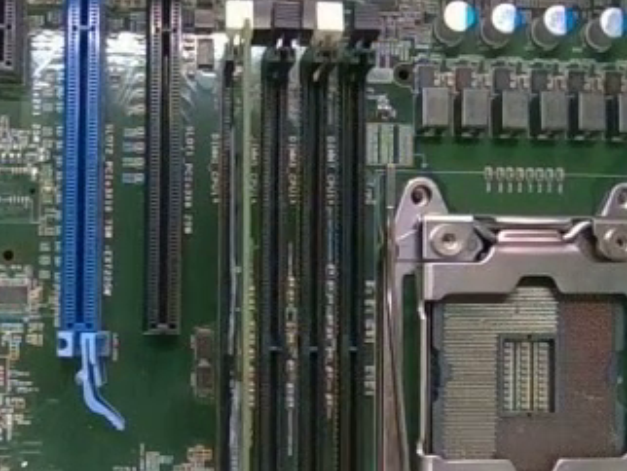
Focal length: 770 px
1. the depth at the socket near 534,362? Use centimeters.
The camera is 20.6 cm from the socket near 534,362.
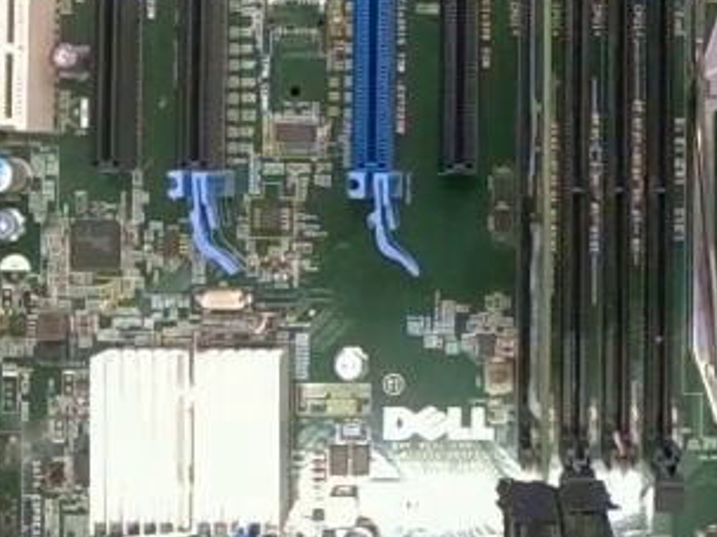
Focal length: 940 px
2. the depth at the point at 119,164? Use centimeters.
The camera is 22.9 cm from the point at 119,164.
